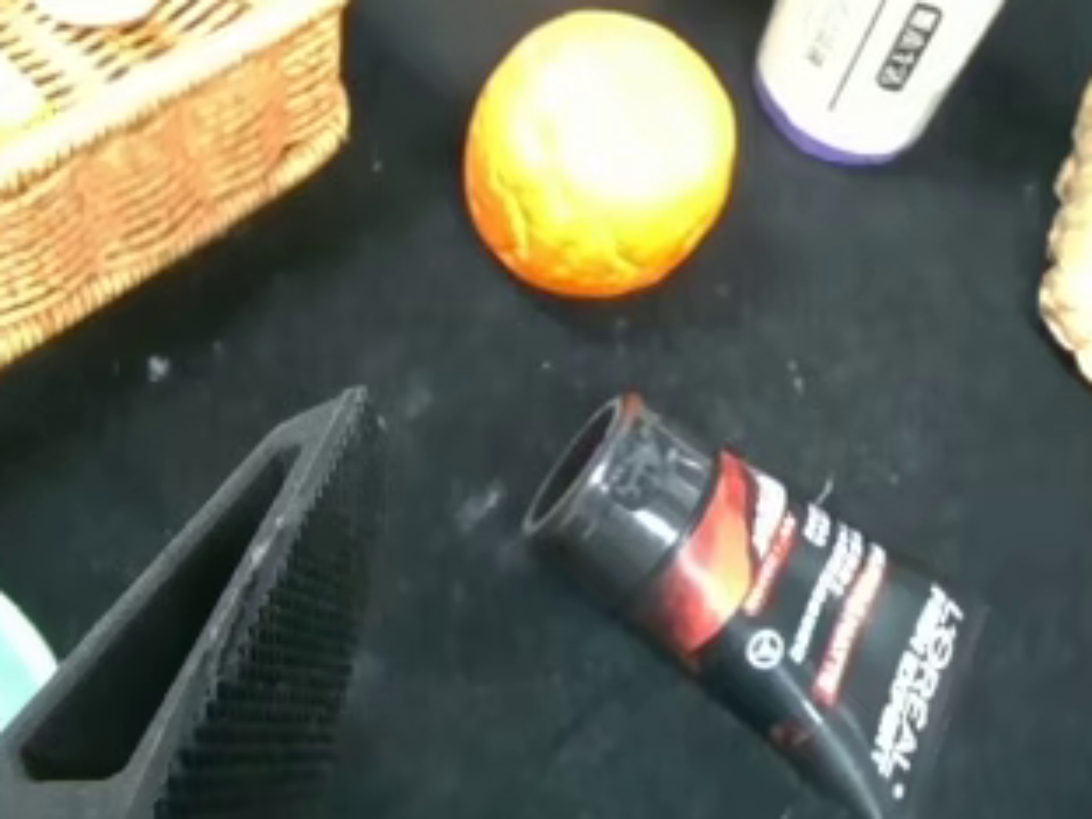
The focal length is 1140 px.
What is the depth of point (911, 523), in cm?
33.9
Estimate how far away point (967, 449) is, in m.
0.356
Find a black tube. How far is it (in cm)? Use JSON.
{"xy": [820, 635], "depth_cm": 28.6}
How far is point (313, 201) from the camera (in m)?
0.323
